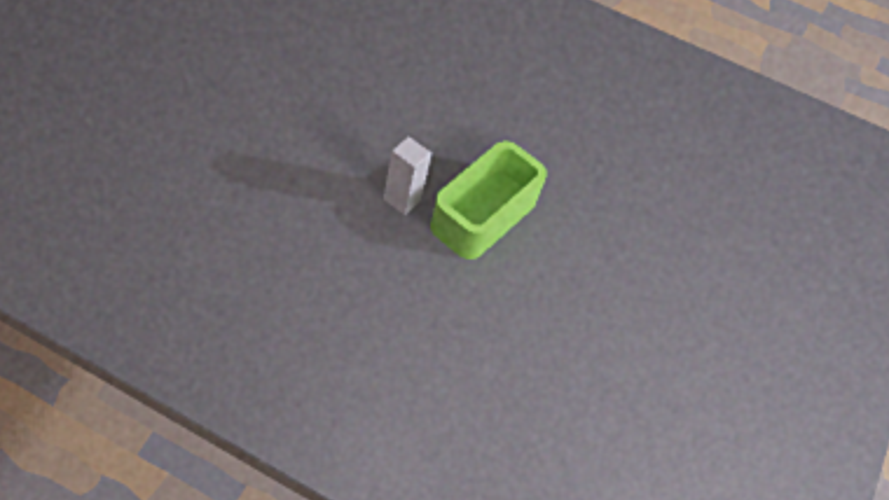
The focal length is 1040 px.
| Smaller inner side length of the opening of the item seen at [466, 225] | 48 mm |
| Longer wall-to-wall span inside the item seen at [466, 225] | 105 mm |
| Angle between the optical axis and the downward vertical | 34° |
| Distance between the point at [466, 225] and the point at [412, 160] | 86 mm |
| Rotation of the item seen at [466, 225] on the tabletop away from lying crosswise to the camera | 49° |
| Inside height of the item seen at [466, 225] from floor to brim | 42 mm |
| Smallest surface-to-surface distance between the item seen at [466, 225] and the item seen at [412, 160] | 25 mm |
